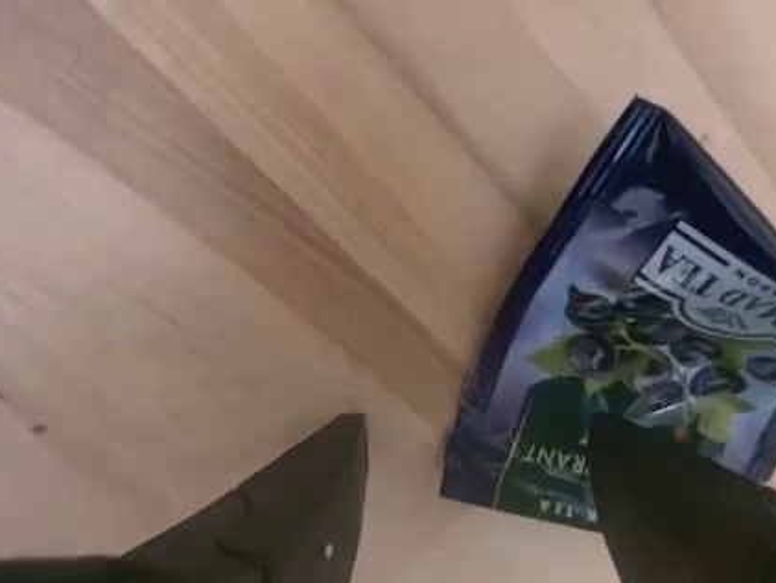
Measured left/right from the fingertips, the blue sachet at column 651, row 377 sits 0.028 metres to the right.
